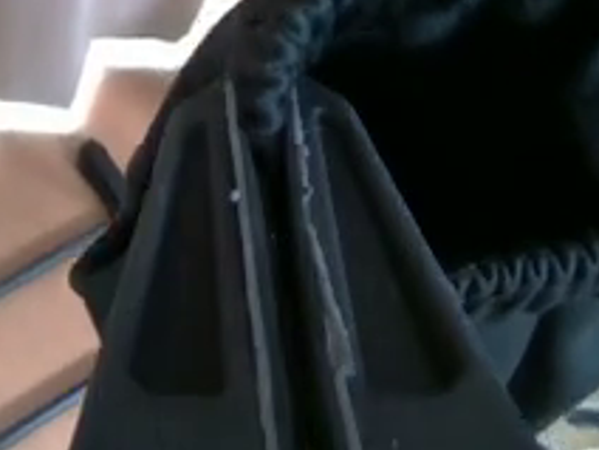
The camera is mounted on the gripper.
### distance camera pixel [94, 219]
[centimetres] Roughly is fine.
122 cm

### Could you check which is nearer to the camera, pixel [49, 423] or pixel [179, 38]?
pixel [49, 423]

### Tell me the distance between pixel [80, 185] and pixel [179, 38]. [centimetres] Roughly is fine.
27 cm

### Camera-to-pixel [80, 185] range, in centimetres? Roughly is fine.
124 cm

